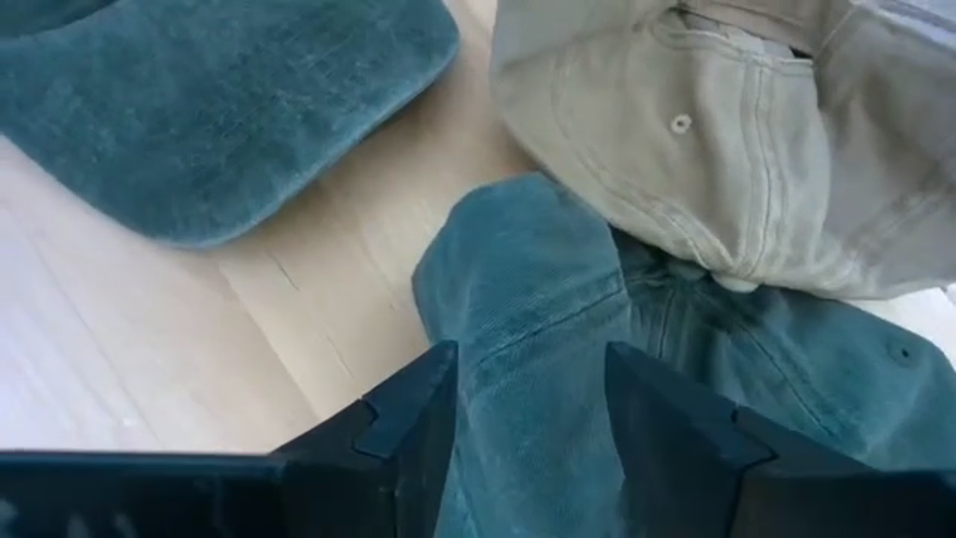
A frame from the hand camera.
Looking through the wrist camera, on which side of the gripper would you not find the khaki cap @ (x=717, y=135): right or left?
Left
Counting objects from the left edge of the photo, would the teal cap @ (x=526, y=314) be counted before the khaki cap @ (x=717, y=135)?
Yes
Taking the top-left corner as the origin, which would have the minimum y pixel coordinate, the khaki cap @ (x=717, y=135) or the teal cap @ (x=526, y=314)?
The khaki cap
